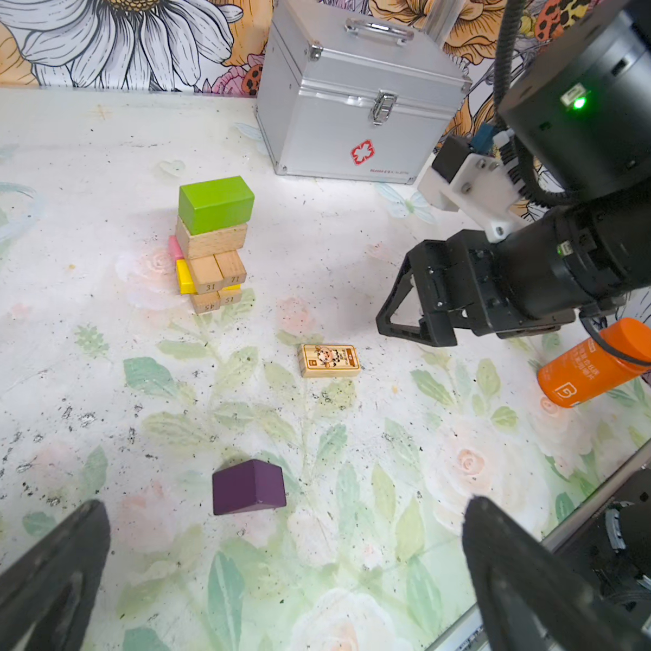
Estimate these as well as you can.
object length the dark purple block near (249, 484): 5.6 cm
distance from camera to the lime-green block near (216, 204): 31.7 cm
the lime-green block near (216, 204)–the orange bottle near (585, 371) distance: 42.0 cm
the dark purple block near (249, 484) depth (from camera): 27.2 cm
